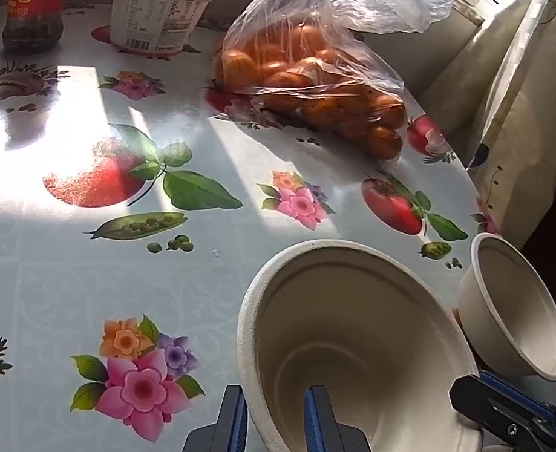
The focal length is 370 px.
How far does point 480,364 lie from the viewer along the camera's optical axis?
0.244m

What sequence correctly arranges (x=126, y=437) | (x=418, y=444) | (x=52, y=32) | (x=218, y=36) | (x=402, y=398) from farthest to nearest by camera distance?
(x=218, y=36) > (x=52, y=32) > (x=402, y=398) > (x=418, y=444) > (x=126, y=437)

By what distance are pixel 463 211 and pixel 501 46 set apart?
405mm

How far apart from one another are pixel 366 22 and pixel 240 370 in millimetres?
319

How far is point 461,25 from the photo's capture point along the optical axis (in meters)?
0.582

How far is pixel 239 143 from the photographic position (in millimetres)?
292

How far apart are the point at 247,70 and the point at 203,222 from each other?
182 millimetres

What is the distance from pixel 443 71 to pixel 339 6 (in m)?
0.418

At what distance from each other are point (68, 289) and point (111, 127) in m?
0.139

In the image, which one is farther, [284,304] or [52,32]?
[52,32]

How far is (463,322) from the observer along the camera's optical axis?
0.805 ft

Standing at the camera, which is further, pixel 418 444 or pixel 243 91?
pixel 243 91

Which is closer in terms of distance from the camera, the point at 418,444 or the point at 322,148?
the point at 418,444

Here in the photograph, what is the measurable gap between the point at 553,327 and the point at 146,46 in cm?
46.9

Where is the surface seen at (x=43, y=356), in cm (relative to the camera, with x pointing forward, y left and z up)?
(13.2, 10.3, -5.2)

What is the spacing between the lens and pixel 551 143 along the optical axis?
0.430m

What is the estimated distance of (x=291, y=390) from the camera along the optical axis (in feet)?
0.540

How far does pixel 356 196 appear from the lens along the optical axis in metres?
0.311

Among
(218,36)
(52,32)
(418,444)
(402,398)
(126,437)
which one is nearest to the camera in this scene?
(126,437)

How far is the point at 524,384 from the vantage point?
25.3 cm

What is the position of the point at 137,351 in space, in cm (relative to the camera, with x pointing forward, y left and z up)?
(15.2, 6.4, -5.5)

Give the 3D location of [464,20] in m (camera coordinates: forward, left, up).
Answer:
(0.578, -0.354, 0.421)

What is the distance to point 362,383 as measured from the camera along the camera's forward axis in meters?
0.182
